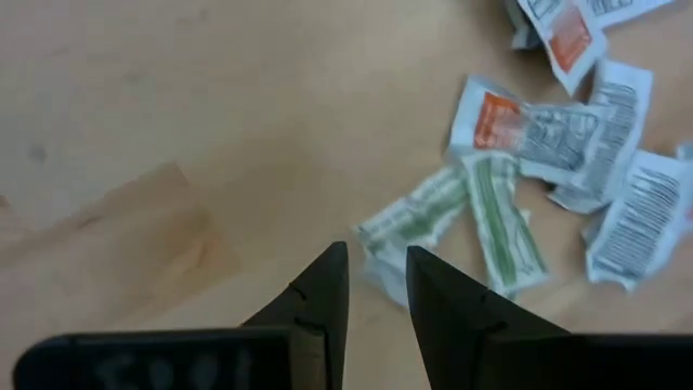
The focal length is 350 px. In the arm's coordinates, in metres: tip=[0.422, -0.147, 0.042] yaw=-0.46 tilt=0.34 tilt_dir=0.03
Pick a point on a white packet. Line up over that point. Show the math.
White packet: pixel (622, 91)
Going straight down, the gripper lands at: (360, 240)
Error right in the picture ≈ 0.106 m
Error up in the picture ≈ 0.055 m
Picture right, in the arm's axes = (cos(yaw), sin(yaw)) = (cos(-0.46), sin(-0.46)) = (0.896, -0.444)
Picture up, in the arm's axes = (-sin(yaw), cos(yaw)) = (0.444, 0.896)
Move = error right × picture right + error up × picture up = 0.106 × (0.896, -0.444) + 0.055 × (0.444, 0.896) = (0.119, 0.002) m
Target = tip + move = (0.422, -0.147) + (0.119, 0.002) = (0.541, -0.145) m
Length of the move = √(0.119² + 0.002²) = 0.119 m
Lined up to begin with (within 0.02 m)? 0.119 ≥ 0.02, so no
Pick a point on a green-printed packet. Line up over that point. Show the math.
Green-printed packet: pixel (515, 265)
Going straight down, the gripper lands at: (360, 240)
Error right in the picture ≈ 0.066 m
Error up in the picture ≈ -0.015 m
Picture right, in the arm's axes = (cos(yaw), sin(yaw)) = (cos(-0.46), sin(-0.46)) = (0.896, -0.444)
Picture up, in the arm's axes = (-sin(yaw), cos(yaw)) = (0.444, 0.896)
Move = error right × picture right + error up × picture up = 0.066 × (0.896, -0.444) + (-0.015) × (0.444, 0.896) = (0.052, -0.043) m
Target = tip + move = (0.422, -0.147) + (0.052, -0.043) = (0.474, -0.190) m
Length of the move = √(0.052² + (-0.043)²) = 0.067 m
Lined up to begin with (within 0.02 m)? 0.067 ≥ 0.02, so no
